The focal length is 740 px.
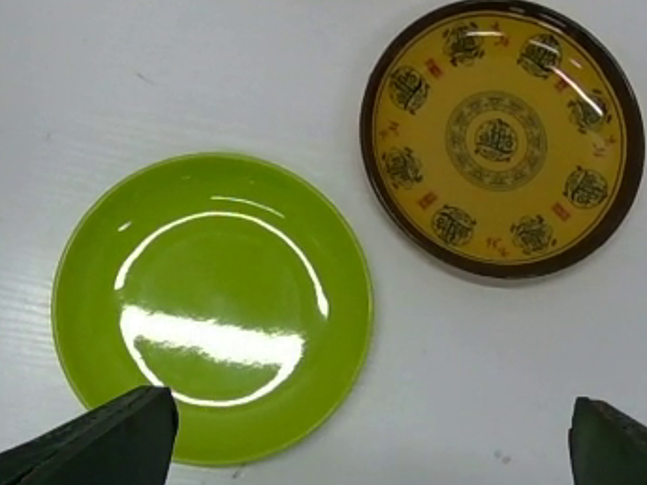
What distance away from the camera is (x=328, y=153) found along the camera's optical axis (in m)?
0.392

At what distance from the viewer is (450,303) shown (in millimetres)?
376

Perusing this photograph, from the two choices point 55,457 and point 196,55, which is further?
point 196,55

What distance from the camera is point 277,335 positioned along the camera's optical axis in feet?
1.200

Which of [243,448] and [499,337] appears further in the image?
[499,337]

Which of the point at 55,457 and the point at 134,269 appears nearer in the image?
the point at 55,457

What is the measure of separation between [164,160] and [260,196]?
48 millimetres

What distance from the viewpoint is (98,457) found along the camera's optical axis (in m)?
0.116

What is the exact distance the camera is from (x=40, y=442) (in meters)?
0.114

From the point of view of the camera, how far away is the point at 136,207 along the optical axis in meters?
0.370

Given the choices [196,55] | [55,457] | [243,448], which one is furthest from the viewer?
[196,55]

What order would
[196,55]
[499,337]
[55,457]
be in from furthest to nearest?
[196,55]
[499,337]
[55,457]

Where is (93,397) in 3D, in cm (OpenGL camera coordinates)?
(-10.6, -7.2, -34.6)

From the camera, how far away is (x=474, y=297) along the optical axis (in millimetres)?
377

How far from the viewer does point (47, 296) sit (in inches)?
14.63

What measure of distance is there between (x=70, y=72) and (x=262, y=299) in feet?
0.498

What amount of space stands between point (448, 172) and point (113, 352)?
0.623 ft

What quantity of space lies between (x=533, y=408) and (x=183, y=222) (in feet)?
0.654

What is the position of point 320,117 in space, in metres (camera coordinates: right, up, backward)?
(-0.001, 0.064, -0.396)

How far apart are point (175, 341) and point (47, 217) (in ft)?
0.291

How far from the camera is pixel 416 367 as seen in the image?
14.49 inches

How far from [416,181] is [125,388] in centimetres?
17.7

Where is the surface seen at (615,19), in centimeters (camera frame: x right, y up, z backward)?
(16.4, 12.5, -41.5)
